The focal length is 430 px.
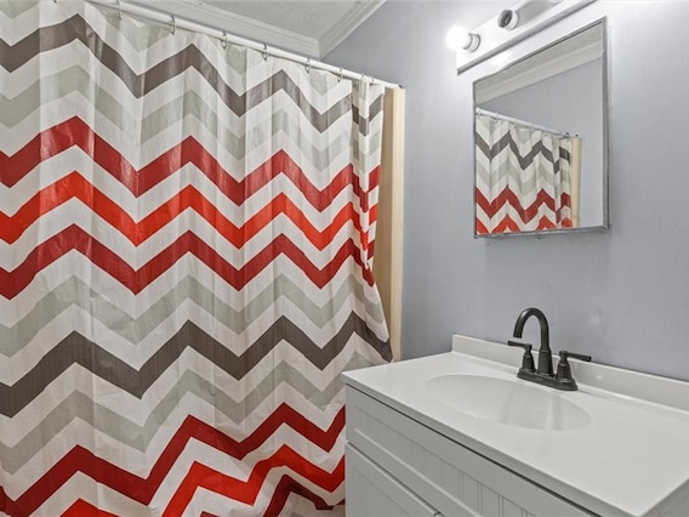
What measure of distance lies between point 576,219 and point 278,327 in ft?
3.65

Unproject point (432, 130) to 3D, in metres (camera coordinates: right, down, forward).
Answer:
(0.36, -0.53, 1.74)

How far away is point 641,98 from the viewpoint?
41.9 inches

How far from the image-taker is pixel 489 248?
1482mm

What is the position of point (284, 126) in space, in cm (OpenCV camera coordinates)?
(-24, -52, 169)

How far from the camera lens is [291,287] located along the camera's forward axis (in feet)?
5.61

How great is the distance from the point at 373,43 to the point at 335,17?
1.02 ft

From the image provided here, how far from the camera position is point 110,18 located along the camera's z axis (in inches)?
56.4

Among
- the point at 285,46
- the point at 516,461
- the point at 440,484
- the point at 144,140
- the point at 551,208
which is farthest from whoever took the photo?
the point at 285,46

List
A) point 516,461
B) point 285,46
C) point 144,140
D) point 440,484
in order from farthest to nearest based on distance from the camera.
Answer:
point 285,46 → point 144,140 → point 440,484 → point 516,461

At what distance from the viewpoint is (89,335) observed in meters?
1.39

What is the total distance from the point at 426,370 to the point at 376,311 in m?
0.50

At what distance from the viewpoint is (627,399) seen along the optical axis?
105 centimetres

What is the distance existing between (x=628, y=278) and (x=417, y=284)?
2.79 ft

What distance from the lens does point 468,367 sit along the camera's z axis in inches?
55.0

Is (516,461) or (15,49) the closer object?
(516,461)

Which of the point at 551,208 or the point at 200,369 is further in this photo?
the point at 200,369

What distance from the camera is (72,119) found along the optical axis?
1.36 m

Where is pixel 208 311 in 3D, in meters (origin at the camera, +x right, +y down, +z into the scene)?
(-0.50, 0.19, 1.58)

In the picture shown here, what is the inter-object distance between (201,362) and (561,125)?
1.44 m

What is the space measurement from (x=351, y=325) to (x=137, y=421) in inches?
33.5

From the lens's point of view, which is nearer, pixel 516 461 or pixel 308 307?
pixel 516 461

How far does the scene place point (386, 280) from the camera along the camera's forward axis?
75.5 inches
